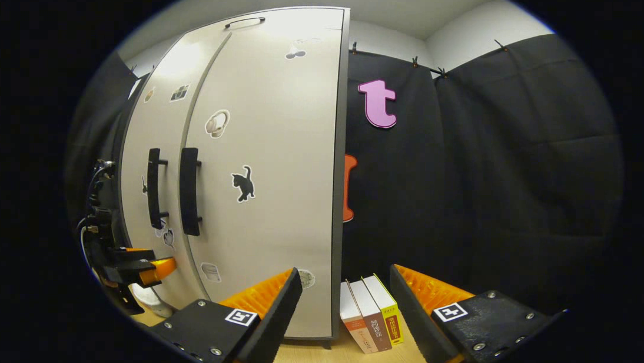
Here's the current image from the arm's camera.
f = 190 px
| closer: the small black cat sticker seen at (x=244, y=183) or the spot at pixel (x=441, y=82) | the small black cat sticker seen at (x=244, y=183) |
| Distance (the spot at pixel (x=397, y=164), the small black cat sticker seen at (x=244, y=183)) | 79.4 centimetres |
| the spot at pixel (x=428, y=48) range from camera | 108.7 centimetres |
| the spot at pixel (x=397, y=164) observed depth | 88.1 centimetres |
| depth reading for the spot at pixel (x=466, y=181) | 74.0 centimetres |
| larger camera distance the spot at pixel (x=489, y=107) or the spot at pixel (x=321, y=109) | the spot at pixel (x=489, y=107) |
